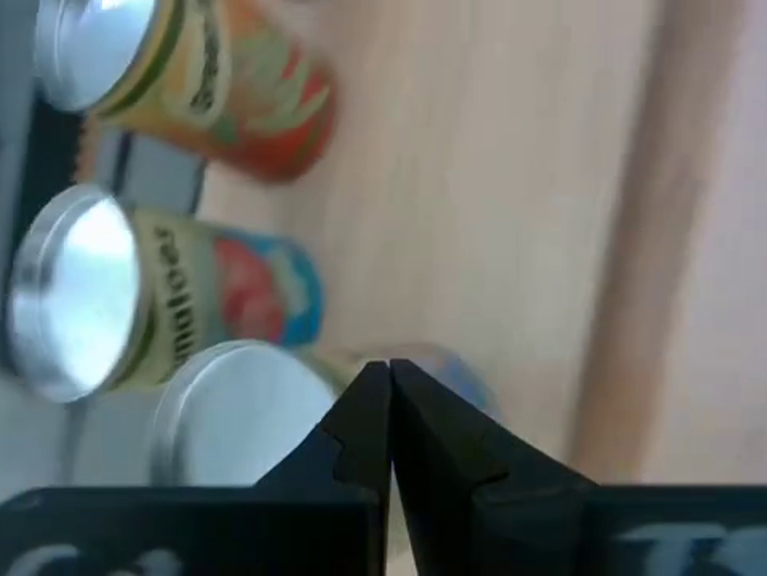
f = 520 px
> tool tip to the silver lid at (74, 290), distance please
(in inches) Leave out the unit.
4.5
